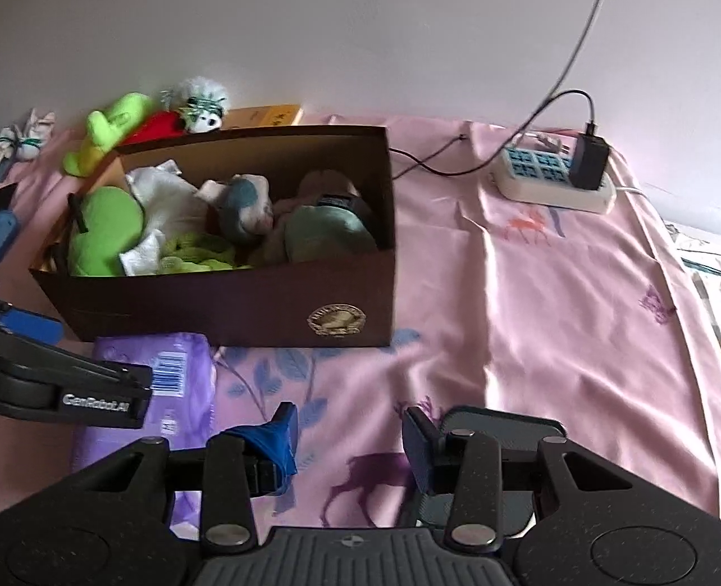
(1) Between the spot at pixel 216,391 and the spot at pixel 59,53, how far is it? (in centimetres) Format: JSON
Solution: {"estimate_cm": 75.3}
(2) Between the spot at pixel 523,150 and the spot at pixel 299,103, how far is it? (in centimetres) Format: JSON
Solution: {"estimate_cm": 37.4}
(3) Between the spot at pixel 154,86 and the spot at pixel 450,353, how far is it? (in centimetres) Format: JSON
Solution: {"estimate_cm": 68.1}
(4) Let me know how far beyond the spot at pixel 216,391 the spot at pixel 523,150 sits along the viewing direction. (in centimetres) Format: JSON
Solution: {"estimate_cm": 20.6}
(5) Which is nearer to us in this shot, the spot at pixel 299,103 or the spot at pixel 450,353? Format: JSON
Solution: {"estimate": "spot at pixel 450,353"}
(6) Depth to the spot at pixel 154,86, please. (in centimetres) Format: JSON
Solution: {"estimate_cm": 63.1}
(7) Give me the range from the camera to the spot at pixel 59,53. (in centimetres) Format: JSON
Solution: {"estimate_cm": 55.4}
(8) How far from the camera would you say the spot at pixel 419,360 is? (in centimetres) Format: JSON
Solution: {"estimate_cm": 35.1}
